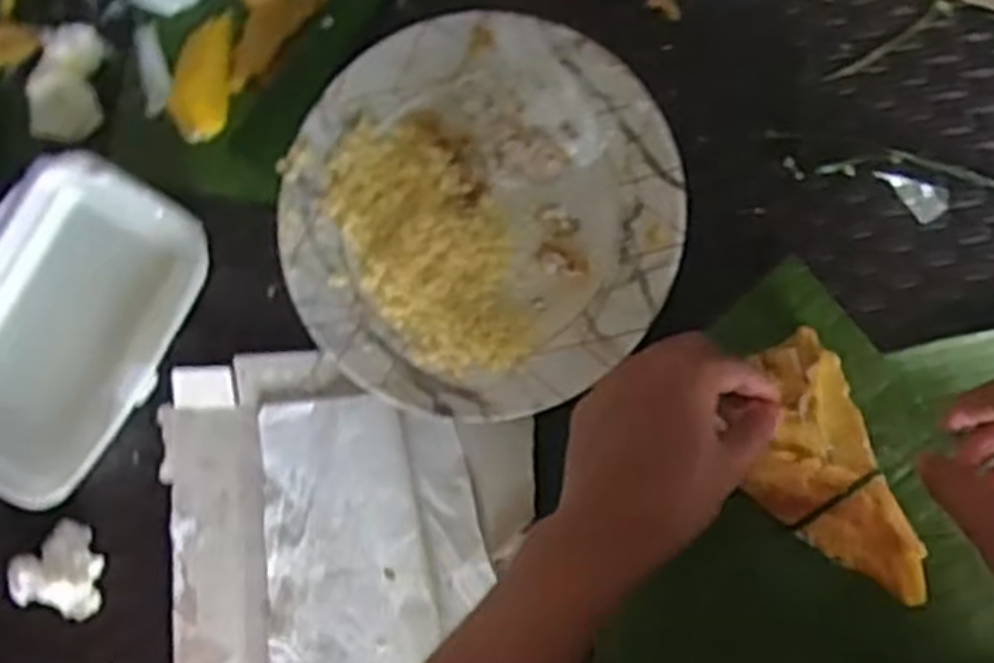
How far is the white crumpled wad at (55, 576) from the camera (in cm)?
58.1
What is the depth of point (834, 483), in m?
0.510
